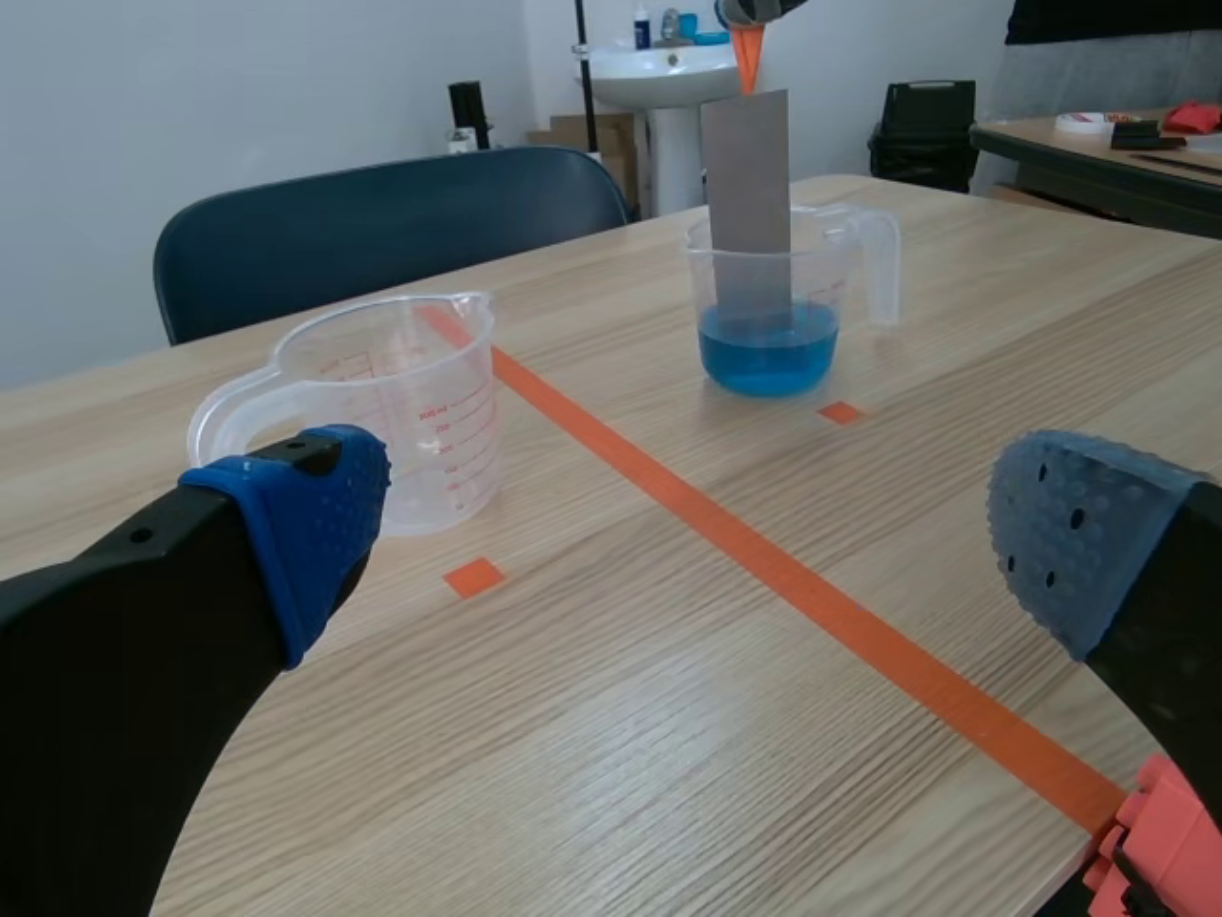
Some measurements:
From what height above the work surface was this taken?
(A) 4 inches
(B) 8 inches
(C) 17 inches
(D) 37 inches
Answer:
(B) 8 inches
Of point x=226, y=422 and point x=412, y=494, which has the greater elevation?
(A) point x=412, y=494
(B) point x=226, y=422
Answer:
(B) point x=226, y=422
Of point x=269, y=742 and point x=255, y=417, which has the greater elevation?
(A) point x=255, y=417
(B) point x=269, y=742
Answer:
(A) point x=255, y=417
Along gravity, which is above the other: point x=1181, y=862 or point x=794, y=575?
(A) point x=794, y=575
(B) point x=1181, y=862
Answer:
(B) point x=1181, y=862
